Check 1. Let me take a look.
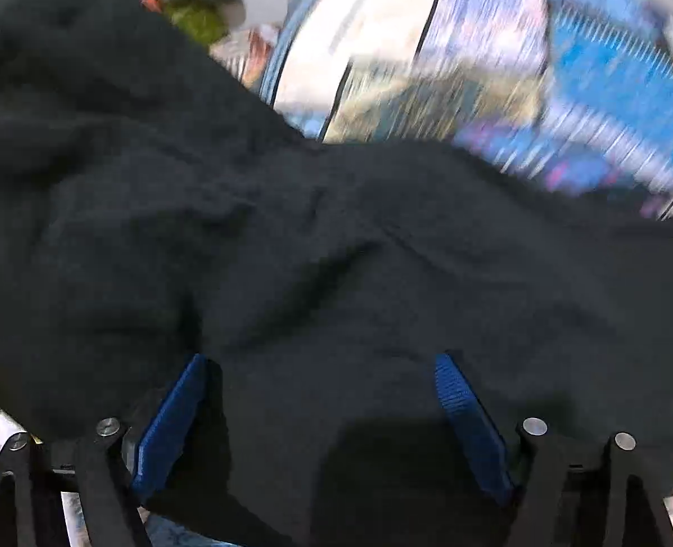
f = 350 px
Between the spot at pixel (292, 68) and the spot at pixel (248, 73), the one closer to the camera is the spot at pixel (292, 68).
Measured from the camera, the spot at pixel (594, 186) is 190 millimetres away.
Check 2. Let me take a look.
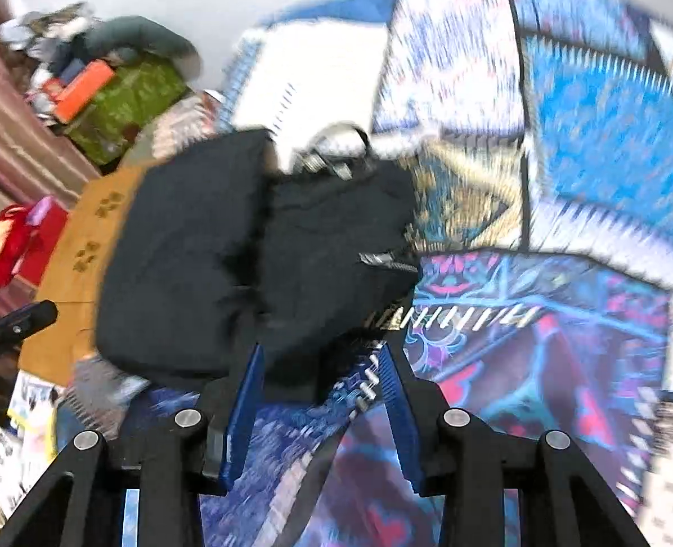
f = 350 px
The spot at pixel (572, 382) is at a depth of 130 millimetres.
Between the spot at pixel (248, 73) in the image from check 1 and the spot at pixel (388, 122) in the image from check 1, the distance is 630 millimetres.
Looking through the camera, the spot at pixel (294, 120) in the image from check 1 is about 384 millimetres away.
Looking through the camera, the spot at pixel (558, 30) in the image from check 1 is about 303 millimetres away.
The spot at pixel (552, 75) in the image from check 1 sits 301 millimetres from the camera.
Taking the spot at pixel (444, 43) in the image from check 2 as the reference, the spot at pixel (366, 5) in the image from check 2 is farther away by 68 millimetres.
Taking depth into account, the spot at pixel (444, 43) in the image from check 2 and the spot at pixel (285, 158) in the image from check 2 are 215 millimetres apart.
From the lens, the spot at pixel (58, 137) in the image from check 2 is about 1136 millimetres away.
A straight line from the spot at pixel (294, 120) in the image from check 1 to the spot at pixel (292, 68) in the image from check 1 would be 82 millimetres long.
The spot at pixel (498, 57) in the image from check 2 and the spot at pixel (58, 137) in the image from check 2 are 1734 millimetres apart.
